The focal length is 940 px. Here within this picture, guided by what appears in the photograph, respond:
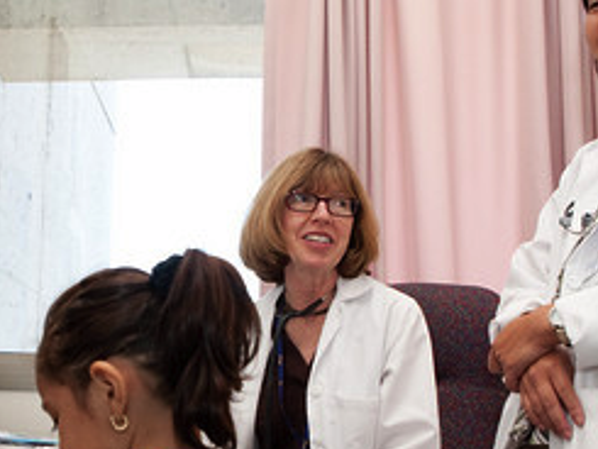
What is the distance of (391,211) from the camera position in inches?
108

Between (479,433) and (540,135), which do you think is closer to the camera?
(479,433)

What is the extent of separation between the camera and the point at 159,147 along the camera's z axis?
10.2 feet

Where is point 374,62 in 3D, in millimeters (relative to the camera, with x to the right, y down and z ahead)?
(205, -459, 2794)

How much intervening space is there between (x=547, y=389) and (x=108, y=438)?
1.98 feet

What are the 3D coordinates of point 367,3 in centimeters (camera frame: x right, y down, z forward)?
(19, -64, 284)

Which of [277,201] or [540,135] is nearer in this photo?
[277,201]

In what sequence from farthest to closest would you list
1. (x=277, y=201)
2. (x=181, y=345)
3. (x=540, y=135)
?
(x=540, y=135) > (x=277, y=201) > (x=181, y=345)

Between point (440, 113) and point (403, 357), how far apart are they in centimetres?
117

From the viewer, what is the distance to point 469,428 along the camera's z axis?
1926 mm

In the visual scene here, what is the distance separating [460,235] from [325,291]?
93cm

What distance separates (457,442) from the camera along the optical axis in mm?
1910

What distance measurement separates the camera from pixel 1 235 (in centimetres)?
293

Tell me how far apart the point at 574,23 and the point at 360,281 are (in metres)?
1.33

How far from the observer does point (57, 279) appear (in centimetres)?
292

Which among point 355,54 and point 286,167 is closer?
point 286,167

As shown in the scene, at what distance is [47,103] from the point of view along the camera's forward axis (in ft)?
9.87

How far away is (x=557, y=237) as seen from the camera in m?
1.50

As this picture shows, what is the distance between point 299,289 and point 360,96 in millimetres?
1054

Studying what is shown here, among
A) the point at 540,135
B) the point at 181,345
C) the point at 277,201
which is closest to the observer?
the point at 181,345

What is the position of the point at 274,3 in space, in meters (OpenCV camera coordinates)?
(-0.08, -0.65, 2.86)

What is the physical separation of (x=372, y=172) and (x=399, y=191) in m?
0.09

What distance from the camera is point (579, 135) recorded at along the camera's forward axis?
2749mm
